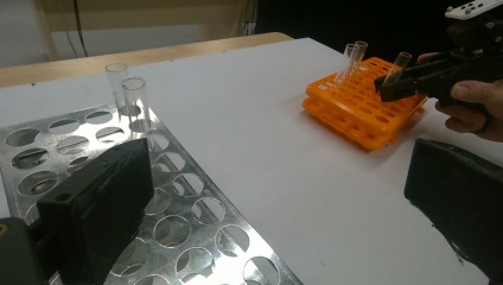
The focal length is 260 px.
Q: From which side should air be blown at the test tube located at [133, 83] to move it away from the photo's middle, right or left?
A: Right
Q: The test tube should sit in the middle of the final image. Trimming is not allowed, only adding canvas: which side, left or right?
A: Left
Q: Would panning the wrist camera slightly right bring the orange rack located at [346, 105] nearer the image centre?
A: Yes
